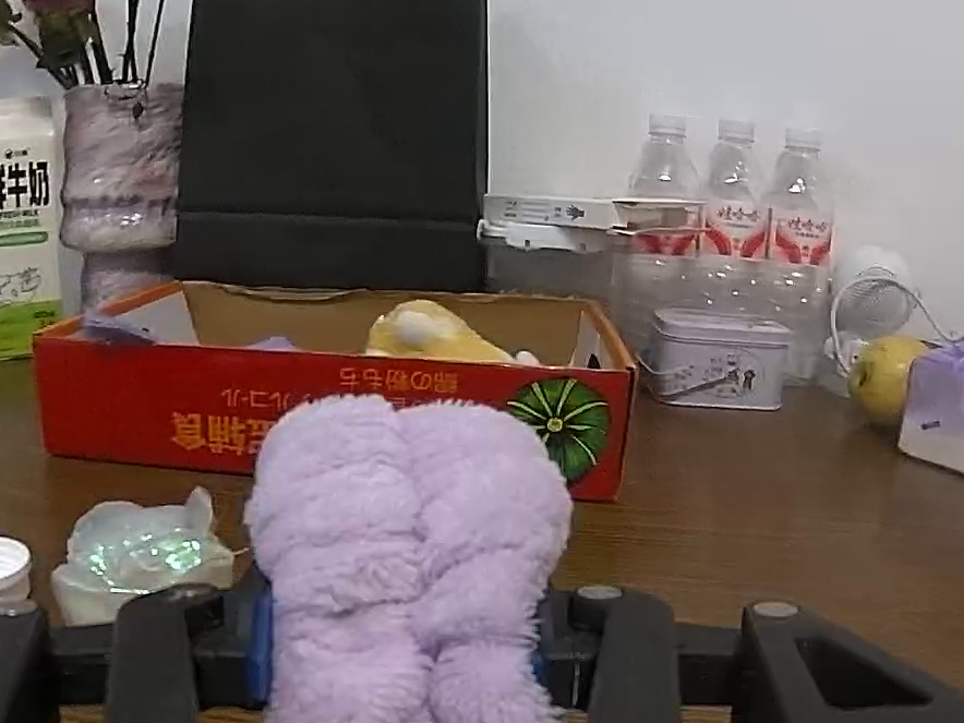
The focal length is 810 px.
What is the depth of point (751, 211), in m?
0.638
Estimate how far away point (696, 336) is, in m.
0.585
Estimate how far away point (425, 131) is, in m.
0.615
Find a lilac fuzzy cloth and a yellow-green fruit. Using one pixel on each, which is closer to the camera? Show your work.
Lilac fuzzy cloth: at (407, 534), depth ~ 11.4 cm
Yellow-green fruit: at (880, 372), depth ~ 52.3 cm
Depths: 11.4 < 52.3
Closer: lilac fuzzy cloth
